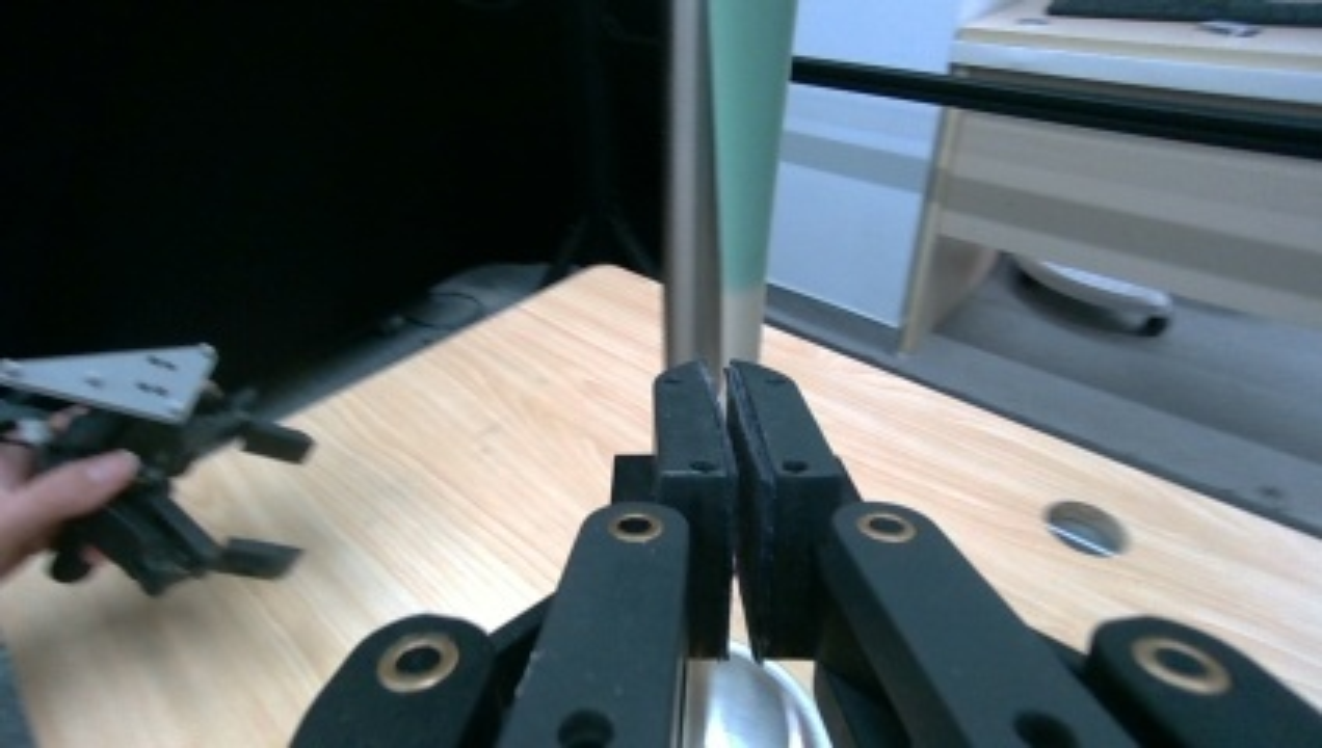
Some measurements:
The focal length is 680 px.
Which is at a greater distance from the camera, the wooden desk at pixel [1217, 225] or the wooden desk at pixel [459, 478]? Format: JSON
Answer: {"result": "wooden desk at pixel [1217, 225]"}
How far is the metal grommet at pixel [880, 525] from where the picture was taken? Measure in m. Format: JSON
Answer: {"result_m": 0.087}
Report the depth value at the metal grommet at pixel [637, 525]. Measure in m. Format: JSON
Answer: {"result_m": 0.087}
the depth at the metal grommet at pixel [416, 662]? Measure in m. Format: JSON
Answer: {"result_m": 0.068}
